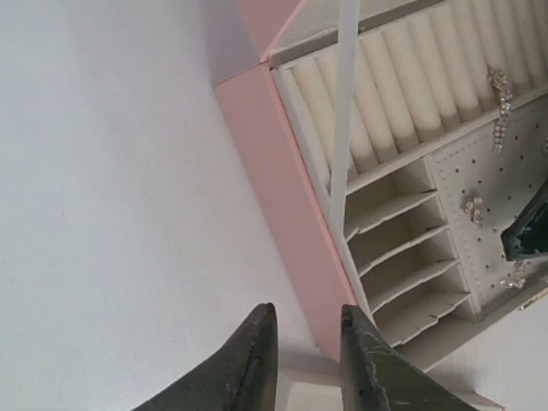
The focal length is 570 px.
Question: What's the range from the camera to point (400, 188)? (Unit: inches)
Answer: 11.4 in

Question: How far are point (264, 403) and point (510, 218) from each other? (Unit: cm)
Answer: 24.7 cm

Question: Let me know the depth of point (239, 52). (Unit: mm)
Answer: 321 mm

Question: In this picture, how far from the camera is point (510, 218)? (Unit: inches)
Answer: 12.1 in

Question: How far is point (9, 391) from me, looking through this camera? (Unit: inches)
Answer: 11.3 in

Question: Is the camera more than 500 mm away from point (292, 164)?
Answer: No

